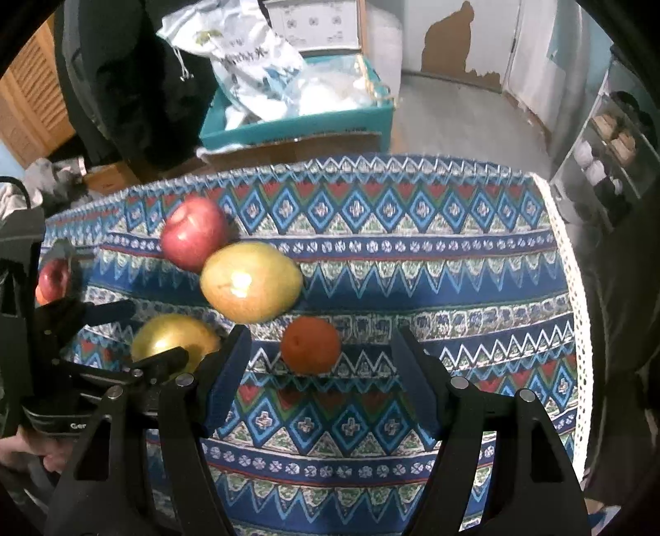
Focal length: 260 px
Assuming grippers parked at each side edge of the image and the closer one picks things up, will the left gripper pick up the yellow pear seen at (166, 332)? yes
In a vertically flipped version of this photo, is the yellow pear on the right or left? left
